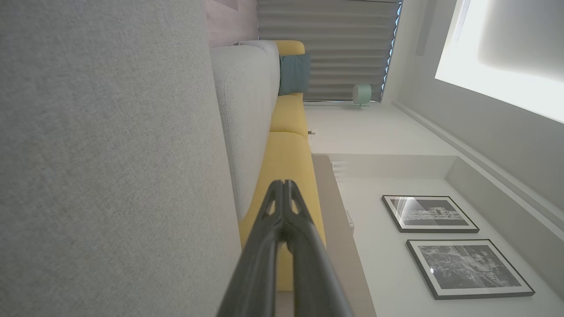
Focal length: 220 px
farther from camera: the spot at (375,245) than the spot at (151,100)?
yes

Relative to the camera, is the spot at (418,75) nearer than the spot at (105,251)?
no

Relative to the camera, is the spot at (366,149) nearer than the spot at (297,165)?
no

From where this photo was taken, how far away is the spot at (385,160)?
The photo places the spot at (385,160) at a depth of 217 cm.

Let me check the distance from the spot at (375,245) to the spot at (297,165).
The spot at (375,245) and the spot at (297,165) are 88 cm apart.

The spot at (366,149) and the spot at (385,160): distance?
The 3D distance between the spot at (366,149) and the spot at (385,160) comes to 21 cm.

